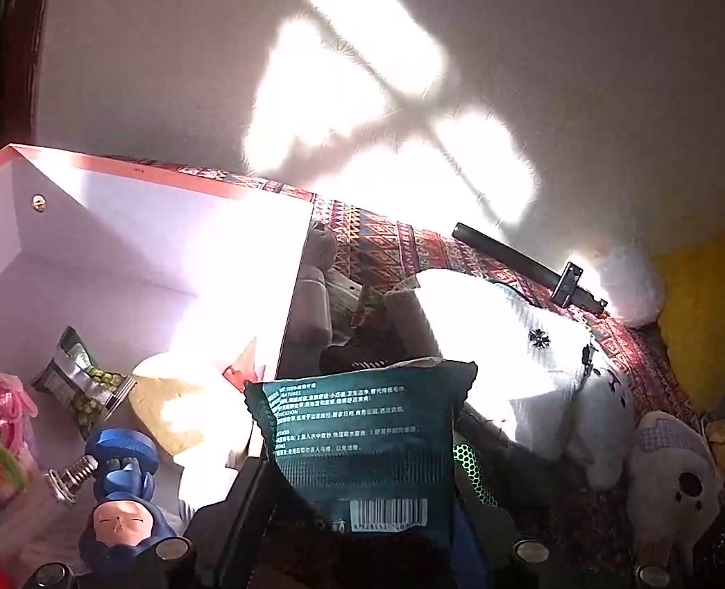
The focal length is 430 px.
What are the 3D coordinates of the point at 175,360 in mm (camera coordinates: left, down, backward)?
(139, 46, -294)

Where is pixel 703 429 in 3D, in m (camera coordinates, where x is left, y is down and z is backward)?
(-0.644, 0.222, -0.582)

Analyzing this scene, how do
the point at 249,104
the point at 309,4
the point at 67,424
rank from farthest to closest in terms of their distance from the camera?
the point at 249,104 → the point at 309,4 → the point at 67,424

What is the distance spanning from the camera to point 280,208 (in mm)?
319

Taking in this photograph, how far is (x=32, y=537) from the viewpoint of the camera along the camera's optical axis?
160 mm

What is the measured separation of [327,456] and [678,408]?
76.7 centimetres

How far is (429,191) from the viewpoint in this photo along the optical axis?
73.1cm

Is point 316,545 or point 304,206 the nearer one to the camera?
point 316,545

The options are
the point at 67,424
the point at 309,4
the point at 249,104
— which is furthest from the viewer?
the point at 249,104

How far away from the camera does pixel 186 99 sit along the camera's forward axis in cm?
62.1

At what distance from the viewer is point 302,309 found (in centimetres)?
37.5

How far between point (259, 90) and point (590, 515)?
730mm

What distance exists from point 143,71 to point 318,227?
0.46 metres

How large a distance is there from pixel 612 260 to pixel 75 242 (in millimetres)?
851

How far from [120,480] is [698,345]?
3.056 ft

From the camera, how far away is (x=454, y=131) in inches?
26.23

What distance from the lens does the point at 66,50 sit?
0.53 metres

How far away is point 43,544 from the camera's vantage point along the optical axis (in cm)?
16.3

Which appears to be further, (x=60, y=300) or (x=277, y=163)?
(x=277, y=163)

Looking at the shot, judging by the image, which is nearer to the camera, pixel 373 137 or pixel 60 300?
pixel 60 300

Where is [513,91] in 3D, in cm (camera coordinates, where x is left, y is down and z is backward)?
(-24.6, -34.0, -61.8)

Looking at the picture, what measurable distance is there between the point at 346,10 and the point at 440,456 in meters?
0.65

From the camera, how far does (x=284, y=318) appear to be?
0.23 meters
